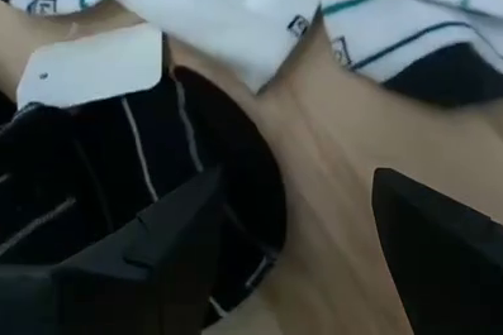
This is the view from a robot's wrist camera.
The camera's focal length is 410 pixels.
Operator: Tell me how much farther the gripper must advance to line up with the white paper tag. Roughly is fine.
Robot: 4 centimeters
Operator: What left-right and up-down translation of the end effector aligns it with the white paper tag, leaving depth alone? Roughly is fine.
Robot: Left: 7 centimeters and up: 2 centimeters
